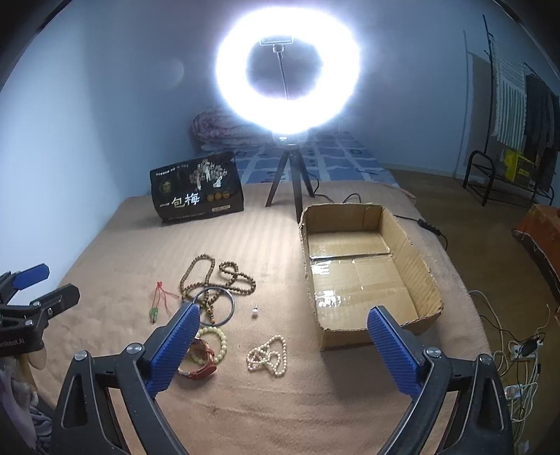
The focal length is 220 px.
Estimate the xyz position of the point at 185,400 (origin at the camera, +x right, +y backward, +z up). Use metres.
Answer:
(-0.123, -0.200, -0.201)

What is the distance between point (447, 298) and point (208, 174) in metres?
0.57

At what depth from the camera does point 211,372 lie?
230 mm

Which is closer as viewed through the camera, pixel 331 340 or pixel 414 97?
pixel 331 340

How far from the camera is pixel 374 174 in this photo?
2.352ft

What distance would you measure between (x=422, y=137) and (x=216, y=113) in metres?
1.64

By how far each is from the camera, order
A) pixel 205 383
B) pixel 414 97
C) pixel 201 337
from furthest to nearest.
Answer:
1. pixel 414 97
2. pixel 201 337
3. pixel 205 383

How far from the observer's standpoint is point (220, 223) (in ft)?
1.65

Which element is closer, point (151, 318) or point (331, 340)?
point (331, 340)

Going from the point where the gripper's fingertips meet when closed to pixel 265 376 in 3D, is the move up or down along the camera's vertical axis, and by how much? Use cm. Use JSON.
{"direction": "down", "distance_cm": 12.9}

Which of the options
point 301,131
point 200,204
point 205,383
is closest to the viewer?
point 205,383

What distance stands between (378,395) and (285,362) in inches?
5.01

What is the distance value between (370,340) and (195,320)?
21.2cm

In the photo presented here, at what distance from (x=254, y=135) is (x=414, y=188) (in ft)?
3.88

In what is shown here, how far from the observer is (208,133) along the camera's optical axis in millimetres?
1088

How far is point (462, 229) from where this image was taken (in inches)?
36.56

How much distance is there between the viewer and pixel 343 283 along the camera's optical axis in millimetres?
330

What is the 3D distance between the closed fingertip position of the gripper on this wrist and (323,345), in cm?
14.3

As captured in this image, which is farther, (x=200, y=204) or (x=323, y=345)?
(x=200, y=204)

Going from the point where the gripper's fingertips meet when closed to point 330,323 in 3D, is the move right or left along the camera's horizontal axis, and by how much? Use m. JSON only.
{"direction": "right", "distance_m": 0.065}

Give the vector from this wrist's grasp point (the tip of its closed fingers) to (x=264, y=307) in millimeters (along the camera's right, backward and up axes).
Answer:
(-27, -185, -60)

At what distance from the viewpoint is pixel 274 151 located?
1.02 m

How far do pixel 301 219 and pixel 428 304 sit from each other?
0.814 ft

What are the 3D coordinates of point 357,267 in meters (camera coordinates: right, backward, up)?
(0.130, -0.354, -0.042)

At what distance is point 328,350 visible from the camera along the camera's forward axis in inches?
9.86

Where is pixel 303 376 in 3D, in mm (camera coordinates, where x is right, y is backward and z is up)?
(27, -227, -163)

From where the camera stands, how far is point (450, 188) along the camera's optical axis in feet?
4.37
